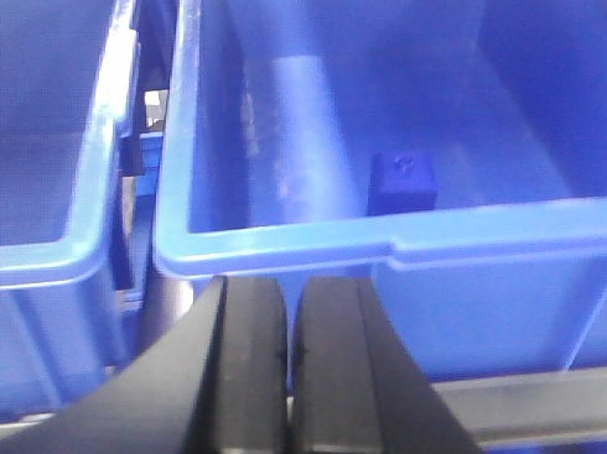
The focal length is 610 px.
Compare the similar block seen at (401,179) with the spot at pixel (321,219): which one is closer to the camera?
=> Closer: the similar block seen at (401,179)
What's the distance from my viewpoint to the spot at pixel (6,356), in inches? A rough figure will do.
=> Its depth is about 14 inches.
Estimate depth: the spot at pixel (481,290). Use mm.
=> It's about 350 millimetres away.
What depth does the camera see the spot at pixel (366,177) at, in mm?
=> It's 580 millimetres away.
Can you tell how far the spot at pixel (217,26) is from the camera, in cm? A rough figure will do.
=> 58 centimetres, roughly.
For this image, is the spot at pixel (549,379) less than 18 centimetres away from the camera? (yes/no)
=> No.
